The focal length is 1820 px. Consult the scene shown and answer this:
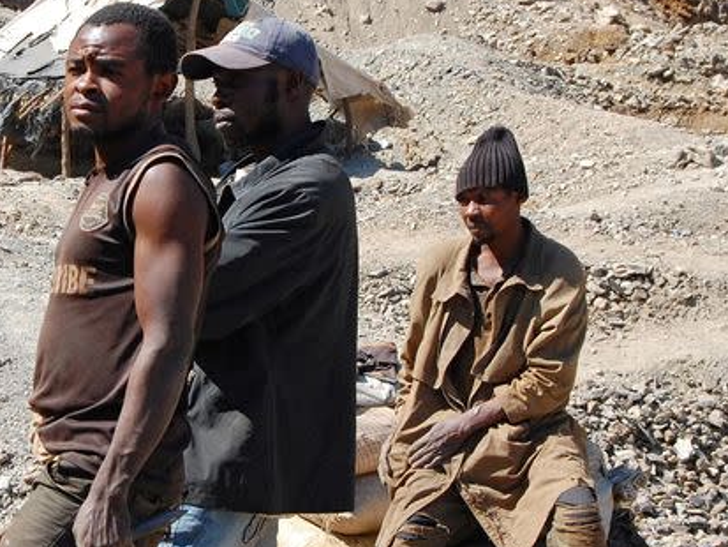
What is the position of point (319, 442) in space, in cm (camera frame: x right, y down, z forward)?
(-8, 32, 343)

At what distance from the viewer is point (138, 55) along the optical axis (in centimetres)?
306

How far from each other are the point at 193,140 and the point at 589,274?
13.5ft

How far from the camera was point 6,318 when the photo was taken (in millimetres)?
7320

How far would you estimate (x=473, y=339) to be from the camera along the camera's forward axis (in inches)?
181

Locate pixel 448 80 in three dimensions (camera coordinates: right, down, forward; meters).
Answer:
(0.70, -1.61, 15.34)

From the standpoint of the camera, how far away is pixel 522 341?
4512mm

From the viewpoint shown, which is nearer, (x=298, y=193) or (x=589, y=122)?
(x=298, y=193)

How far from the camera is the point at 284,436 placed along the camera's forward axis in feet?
11.1

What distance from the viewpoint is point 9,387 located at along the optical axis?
6676mm

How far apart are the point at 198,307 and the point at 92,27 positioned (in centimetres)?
55

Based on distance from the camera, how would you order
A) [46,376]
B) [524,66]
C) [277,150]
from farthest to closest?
[524,66] → [277,150] → [46,376]

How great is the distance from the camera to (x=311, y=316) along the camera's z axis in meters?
3.43

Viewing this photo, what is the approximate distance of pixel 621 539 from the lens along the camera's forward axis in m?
5.30

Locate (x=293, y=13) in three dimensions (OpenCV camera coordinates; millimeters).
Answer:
(-819, -3018, 21188)

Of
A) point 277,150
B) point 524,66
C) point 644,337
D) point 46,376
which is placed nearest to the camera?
point 46,376

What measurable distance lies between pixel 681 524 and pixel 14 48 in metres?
7.50

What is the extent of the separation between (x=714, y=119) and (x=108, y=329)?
13991 millimetres

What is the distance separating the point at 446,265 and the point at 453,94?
10.6 metres

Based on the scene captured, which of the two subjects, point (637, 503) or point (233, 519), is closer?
point (233, 519)

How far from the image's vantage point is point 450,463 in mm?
4544

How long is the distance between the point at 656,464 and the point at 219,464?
16.0 feet

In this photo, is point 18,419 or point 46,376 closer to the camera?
point 46,376
